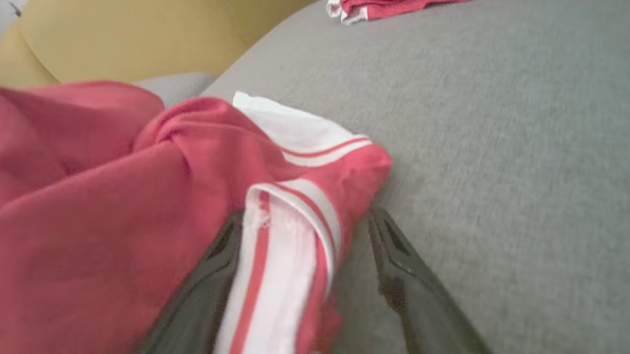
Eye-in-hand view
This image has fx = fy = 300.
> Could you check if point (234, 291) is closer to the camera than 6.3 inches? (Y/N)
Y.
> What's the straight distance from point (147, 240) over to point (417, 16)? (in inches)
About 10.4 inches.
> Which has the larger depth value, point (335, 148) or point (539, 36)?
Point (539, 36).
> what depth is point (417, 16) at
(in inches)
About 10.0 inches.
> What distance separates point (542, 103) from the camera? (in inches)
About 5.7 inches.
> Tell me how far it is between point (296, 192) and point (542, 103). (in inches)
About 5.2 inches.
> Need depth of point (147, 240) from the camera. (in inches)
About 3.3 inches.
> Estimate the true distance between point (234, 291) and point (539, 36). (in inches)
About 8.7 inches.
